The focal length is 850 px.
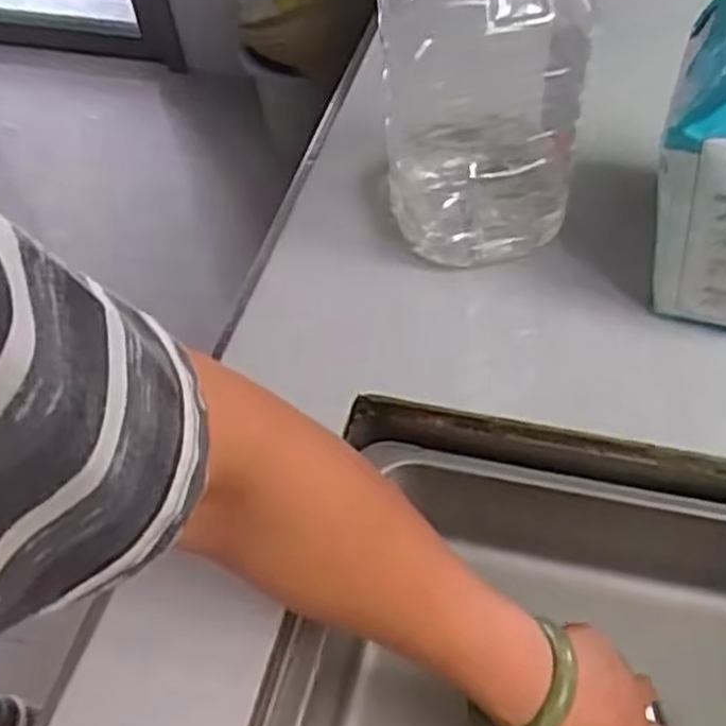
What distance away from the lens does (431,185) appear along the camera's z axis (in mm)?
611

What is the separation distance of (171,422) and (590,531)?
0.37 meters

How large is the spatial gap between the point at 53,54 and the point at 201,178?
0.38 meters

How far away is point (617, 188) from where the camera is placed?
0.58 metres

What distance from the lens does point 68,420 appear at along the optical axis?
23.1 cm

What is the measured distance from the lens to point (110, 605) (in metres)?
0.45

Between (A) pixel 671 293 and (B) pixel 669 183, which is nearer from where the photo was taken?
(B) pixel 669 183

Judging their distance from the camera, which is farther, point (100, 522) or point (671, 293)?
point (671, 293)

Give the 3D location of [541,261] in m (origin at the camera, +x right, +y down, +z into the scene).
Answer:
(0.129, -0.073, 0.600)

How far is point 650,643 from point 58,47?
5.194ft

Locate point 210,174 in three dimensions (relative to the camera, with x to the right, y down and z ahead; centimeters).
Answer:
(-29.0, -36.2, 163.9)

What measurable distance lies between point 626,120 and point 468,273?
0.38 metres

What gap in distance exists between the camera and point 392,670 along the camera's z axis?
539 mm

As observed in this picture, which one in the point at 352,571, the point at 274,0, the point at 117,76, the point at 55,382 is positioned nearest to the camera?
the point at 55,382

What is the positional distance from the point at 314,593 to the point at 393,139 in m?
0.37

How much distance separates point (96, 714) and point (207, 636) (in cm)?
6.3

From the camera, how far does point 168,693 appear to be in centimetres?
45.2

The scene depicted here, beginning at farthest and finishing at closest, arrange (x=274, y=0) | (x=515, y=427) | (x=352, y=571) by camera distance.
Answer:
(x=274, y=0) > (x=515, y=427) > (x=352, y=571)

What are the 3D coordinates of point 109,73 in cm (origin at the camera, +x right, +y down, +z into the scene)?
(-49.6, -57.0, 168.9)

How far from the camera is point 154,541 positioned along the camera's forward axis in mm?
287

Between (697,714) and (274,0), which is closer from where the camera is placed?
(697,714)

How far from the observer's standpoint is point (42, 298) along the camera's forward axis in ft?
0.74

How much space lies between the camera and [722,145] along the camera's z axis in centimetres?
44.8
